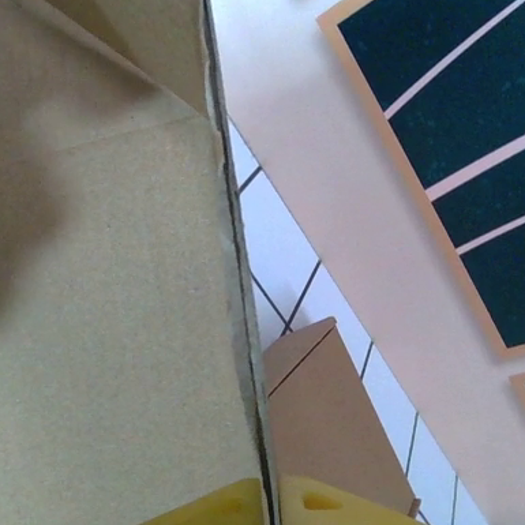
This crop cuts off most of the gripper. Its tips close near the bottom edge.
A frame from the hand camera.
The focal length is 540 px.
tcp to the cardboard at (330,438) along the approach axis, how far
(1) 19.1 cm
(2) 10.9 cm

1

Looking at the image, is the cardboard at (330,438) situated on the gripper's left or right?
(1) right
(2) left

1

